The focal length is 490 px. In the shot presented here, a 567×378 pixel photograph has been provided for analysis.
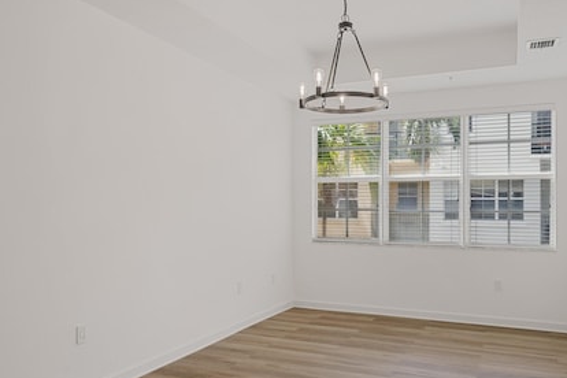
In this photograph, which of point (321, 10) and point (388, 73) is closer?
point (321, 10)

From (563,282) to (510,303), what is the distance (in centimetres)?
57

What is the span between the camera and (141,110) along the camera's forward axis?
3.95 metres

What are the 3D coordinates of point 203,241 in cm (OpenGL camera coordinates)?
(-74, -50, -465)

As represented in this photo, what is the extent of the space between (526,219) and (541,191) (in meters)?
0.34

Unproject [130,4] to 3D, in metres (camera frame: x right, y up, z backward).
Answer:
(-1.01, 1.22, -3.45)

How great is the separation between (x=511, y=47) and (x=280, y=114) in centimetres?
270

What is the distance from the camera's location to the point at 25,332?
118 inches

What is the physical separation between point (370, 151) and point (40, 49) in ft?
12.6

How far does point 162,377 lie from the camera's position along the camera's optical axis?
3761mm

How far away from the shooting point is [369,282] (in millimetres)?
5835

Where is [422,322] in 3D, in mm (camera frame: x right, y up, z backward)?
(1552, -1488, -5320)

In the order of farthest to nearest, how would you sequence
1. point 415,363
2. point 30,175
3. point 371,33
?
point 371,33 > point 415,363 > point 30,175

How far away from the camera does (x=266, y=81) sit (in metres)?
5.43

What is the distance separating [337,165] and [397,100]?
109 cm

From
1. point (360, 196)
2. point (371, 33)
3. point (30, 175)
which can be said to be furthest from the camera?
point (360, 196)

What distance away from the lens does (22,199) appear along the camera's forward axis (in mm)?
3030

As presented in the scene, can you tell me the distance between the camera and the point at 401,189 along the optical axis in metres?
5.81

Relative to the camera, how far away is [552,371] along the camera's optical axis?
3.63 m

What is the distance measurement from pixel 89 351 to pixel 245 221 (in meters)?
2.27

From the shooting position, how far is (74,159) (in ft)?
11.1

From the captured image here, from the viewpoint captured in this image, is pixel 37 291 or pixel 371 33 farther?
pixel 371 33
